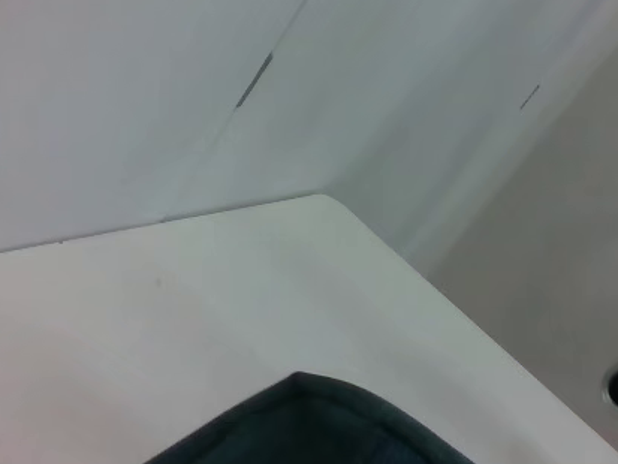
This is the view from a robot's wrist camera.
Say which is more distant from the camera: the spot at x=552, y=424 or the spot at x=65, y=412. the spot at x=552, y=424
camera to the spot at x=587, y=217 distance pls roughly 161.1 cm
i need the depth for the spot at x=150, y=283 roughly 58.5 cm
